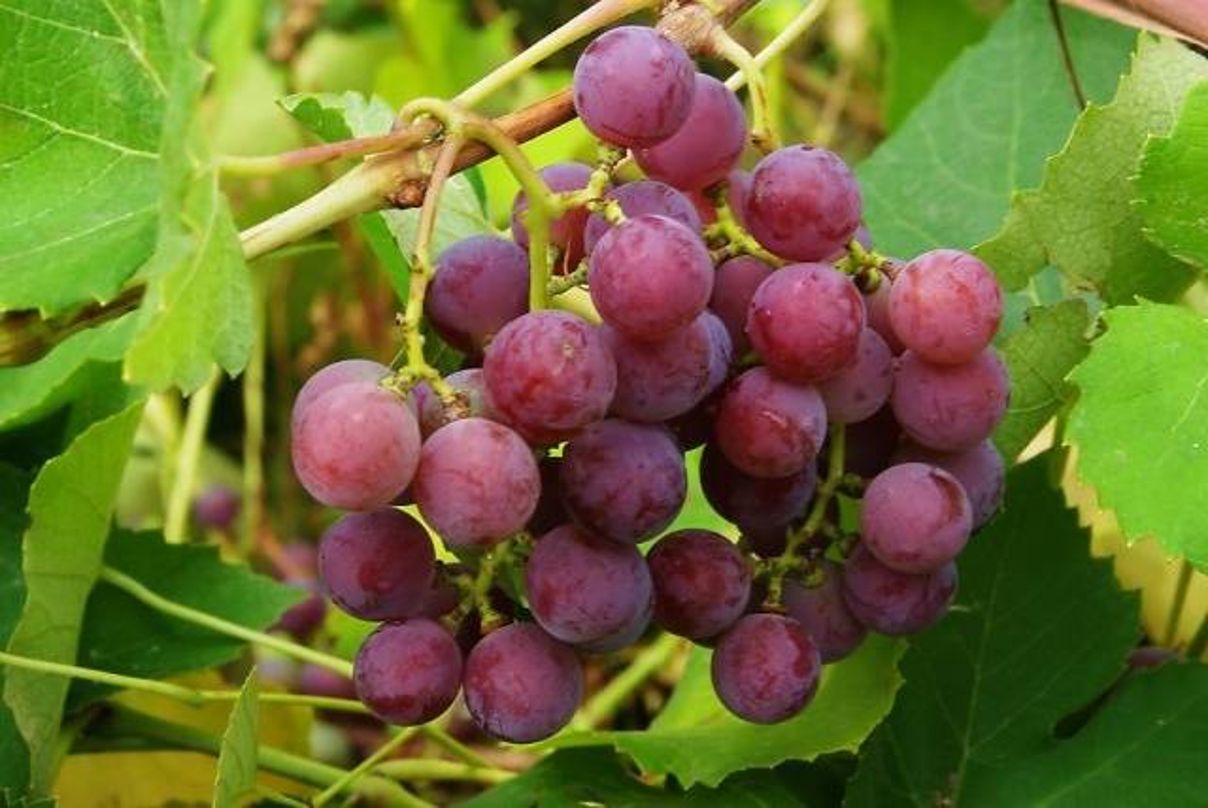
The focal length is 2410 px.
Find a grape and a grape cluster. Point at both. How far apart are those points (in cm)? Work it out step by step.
Grape: at (550, 374), depth ≈ 32.7 cm
Grape cluster: at (627, 418), depth ≈ 34.8 cm
Offset in the image plane ≈ 1.2 cm
Depth offset = 34.8 - 32.7 = 2.1 cm
Straight-line distance = sqrt(offset in the image plane^2 + depth offset^2) = sqrt(1.2^2 + 2.1^2) = 2.4 cm
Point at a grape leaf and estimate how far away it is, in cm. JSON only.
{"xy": [748, 744], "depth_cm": 39.6}
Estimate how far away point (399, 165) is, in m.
0.354
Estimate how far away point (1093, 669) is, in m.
0.415
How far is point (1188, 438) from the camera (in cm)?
36.9
